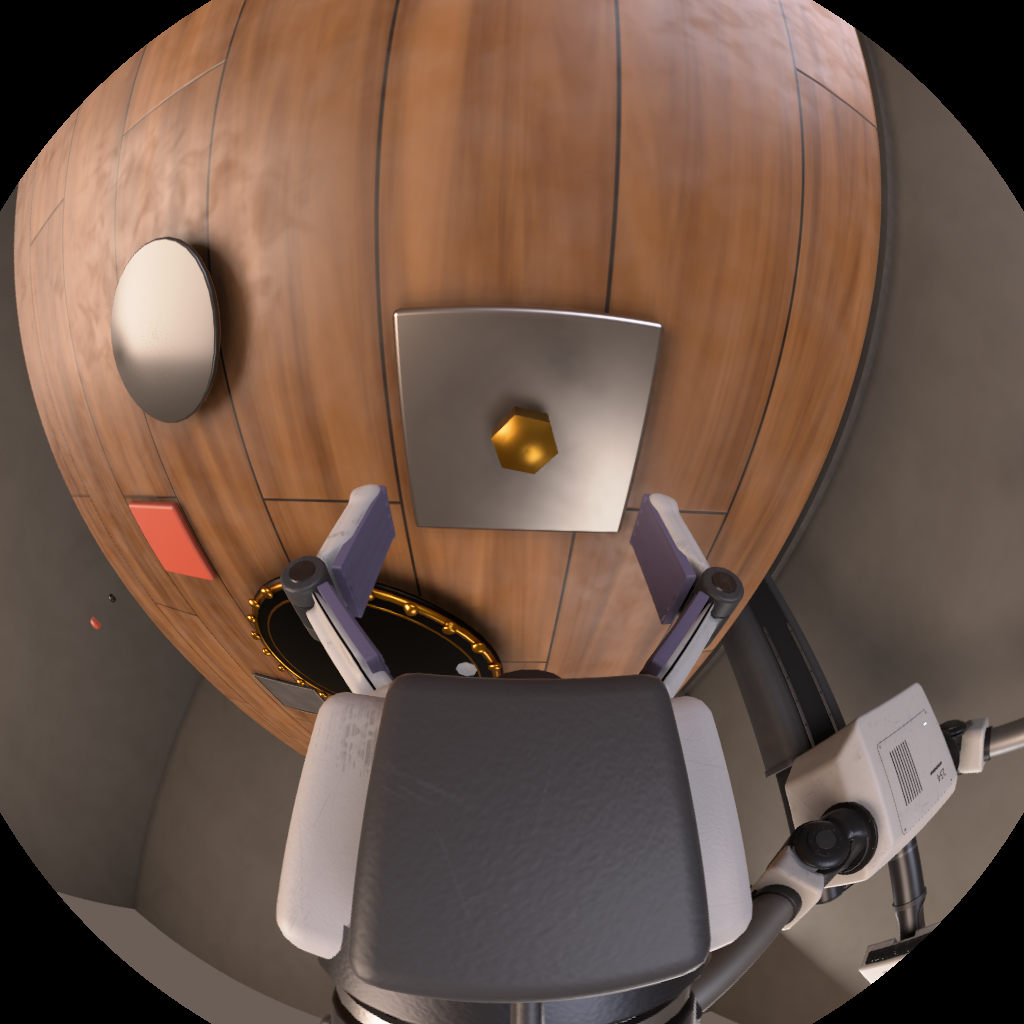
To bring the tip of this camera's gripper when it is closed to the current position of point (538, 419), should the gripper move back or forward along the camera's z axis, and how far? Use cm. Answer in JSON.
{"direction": "forward", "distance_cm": 3.9}

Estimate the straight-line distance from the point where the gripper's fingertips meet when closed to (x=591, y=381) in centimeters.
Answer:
8.8

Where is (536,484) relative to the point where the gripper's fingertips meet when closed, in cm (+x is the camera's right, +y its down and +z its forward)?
(1.4, -1.7, 7.6)

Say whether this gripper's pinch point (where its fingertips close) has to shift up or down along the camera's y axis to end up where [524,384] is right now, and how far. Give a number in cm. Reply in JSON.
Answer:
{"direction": "up", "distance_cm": 6.6}

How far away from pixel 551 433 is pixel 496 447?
0.029 metres

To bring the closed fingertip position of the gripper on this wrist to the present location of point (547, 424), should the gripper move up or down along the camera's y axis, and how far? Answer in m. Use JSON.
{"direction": "up", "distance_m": 0.045}

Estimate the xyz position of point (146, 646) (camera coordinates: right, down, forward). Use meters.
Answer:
(-2.751, 1.012, 1.536)

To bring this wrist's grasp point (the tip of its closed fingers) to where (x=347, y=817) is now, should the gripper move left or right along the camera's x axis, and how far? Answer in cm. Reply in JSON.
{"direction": "left", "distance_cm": 2.4}

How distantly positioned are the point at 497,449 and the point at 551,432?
2.9 cm

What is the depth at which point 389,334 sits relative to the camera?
169 millimetres

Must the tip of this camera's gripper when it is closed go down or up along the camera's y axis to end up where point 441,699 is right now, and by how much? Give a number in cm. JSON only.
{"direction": "down", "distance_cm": 1.8}

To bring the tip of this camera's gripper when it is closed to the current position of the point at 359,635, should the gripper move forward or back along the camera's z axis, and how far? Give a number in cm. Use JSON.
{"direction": "back", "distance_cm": 6.1}

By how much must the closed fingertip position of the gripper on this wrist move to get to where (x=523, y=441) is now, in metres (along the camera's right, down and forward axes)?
(0.005, -0.036, 0.040)

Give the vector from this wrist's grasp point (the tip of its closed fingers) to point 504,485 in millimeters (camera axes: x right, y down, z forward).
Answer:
(-5, -16, 77)

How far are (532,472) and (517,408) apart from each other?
0.035 meters

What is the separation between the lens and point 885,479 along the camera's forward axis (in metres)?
0.753

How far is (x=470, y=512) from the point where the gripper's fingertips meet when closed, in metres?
0.093

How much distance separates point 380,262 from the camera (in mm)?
145

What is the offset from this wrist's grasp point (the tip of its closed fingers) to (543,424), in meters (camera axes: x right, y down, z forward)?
(0.015, -0.044, 0.039)

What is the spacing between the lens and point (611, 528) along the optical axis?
0.764 ft
